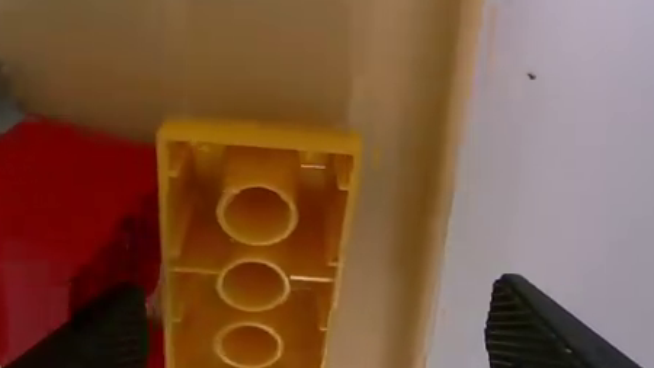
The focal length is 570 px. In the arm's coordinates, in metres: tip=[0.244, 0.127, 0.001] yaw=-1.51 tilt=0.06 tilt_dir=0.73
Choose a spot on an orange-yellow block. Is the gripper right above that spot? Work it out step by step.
Orange-yellow block: pixel (253, 282)
Going straight down, the gripper lands at: (320, 277)
Offset right in the image ≈ -0.012 m
Offset up in the image ≈ -0.004 m
Image right, in the arm's axes = (cos(yaw), sin(yaw)) = (cos(-1.51), sin(-1.51)) = (0.061, -0.998)
Image up, in the arm's axes = (-sin(yaw), cos(yaw)) = (0.998, 0.061)
Move = offset right × image right + offset up × image up = -0.012 × (0.061, -0.998) + (-0.004) × (0.998, 0.061) = (-0.005, 0.012) m
New position = tip + move = (0.244, 0.127) + (-0.005, 0.012) = (0.239, 0.139) m
Distance to move = √((-0.005)² + 0.012²) = 0.013 m
Lined up (within 0.02 m)? 0.013 < 0.02, so yes
